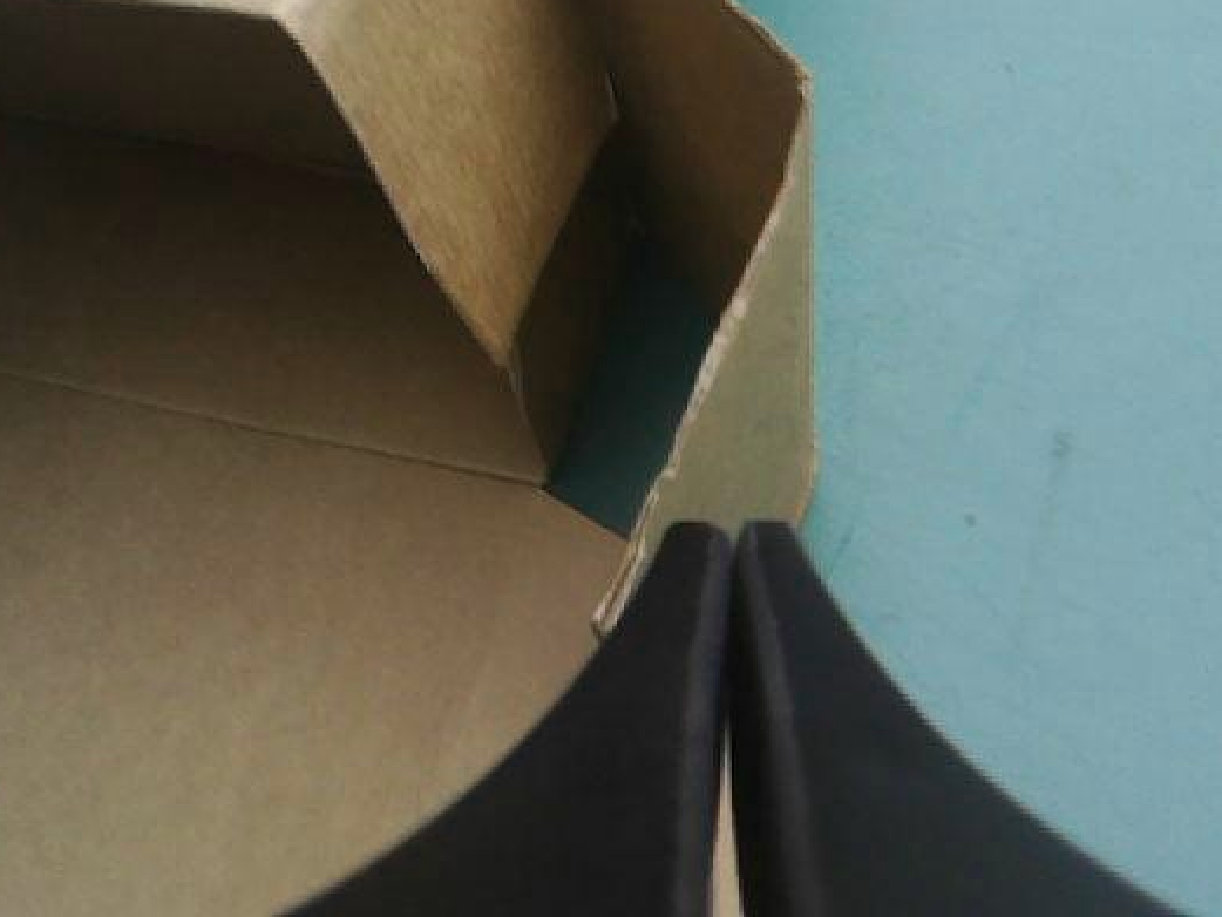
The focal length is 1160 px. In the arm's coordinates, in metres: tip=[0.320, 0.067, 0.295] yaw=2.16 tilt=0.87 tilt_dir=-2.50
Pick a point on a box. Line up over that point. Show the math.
Box: pixel (289, 629)
Where the gripper would land: (762, 813)
Gap right in the picture ≈ -0.135 m
Gap up in the picture ≈ 0.046 m
Picture right, in the arm's axes = (cos(yaw), sin(yaw)) = (cos(2.16), sin(2.16)) = (-0.556, 0.831)
Picture up, in the arm's axes = (-sin(yaw), cos(yaw)) = (-0.831, -0.556)
Move = gap right * picture right + gap up * picture up = -0.135 * (-0.556, 0.831) + 0.046 * (-0.831, -0.556) = (0.037, -0.138) m
Target = tip + move = (0.320, 0.067) + (0.037, -0.138) = (0.357, -0.071) m
Distance to move = sqrt(0.037^2 + (-0.138)^2) = 0.143 m
Lined up to begin with (within 0.02 m)? 0.143 >= 0.02, so no
